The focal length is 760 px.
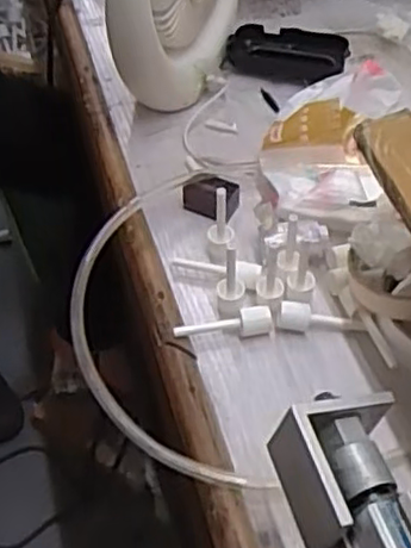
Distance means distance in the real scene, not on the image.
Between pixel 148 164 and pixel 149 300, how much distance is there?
0.15 m

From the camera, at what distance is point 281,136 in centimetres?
58.6

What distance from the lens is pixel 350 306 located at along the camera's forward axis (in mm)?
523

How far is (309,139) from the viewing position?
0.58 m

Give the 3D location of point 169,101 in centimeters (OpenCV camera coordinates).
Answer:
(-3.2, -15.4, 66.5)

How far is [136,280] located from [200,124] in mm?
178

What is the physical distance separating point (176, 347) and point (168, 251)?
0.09 metres

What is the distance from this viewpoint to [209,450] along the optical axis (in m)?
0.47

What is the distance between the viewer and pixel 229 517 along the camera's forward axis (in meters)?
0.44

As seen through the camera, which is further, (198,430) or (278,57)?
(278,57)

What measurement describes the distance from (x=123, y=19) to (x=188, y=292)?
222mm

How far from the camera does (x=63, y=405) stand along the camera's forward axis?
1257 mm

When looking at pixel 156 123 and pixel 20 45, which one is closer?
pixel 156 123

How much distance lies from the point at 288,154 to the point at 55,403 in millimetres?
793

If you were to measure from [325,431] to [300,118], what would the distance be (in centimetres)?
27.4

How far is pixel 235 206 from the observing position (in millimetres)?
594

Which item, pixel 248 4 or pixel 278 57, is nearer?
pixel 278 57

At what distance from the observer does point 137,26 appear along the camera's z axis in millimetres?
586

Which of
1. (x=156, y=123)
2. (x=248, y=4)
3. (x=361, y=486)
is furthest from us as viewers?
(x=248, y=4)

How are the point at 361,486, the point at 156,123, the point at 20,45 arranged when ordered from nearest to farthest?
1. the point at 361,486
2. the point at 156,123
3. the point at 20,45

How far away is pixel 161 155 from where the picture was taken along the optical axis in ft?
2.08

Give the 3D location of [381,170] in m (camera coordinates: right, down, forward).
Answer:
(0.102, -0.059, 0.429)

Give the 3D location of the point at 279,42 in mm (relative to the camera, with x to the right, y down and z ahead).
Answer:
(70, -221, 699)
